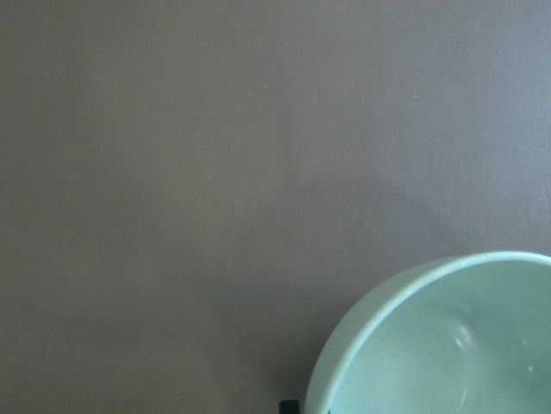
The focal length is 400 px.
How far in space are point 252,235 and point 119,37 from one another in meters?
0.11

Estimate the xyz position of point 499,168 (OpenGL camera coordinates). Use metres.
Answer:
(0.114, 0.021, -0.204)

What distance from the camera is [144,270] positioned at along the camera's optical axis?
0.18 meters

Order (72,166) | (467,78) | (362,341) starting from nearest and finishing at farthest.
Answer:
(362,341)
(72,166)
(467,78)

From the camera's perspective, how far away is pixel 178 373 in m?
0.18

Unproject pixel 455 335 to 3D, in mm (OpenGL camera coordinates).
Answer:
(82, -58, -182)

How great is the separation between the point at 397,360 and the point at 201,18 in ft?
0.59

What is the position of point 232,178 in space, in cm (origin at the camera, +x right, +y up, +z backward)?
(-2.1, 1.4, -18.8)

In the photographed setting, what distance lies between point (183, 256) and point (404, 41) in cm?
14.9

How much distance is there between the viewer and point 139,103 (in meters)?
0.18

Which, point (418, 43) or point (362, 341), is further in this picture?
point (418, 43)

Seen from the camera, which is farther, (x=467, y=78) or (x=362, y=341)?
(x=467, y=78)

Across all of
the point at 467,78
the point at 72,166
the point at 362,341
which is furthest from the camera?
the point at 467,78

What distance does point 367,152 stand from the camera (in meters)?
0.20

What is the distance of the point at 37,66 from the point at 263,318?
6.01 inches

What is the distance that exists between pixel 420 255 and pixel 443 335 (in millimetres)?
39

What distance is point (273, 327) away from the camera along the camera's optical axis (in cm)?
19.0

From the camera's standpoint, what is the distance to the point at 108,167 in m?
0.18

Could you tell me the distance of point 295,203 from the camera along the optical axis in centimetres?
19.1

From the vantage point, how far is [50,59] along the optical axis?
177 millimetres

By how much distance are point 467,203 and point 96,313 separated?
0.18m

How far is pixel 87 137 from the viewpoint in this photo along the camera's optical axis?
0.18 m
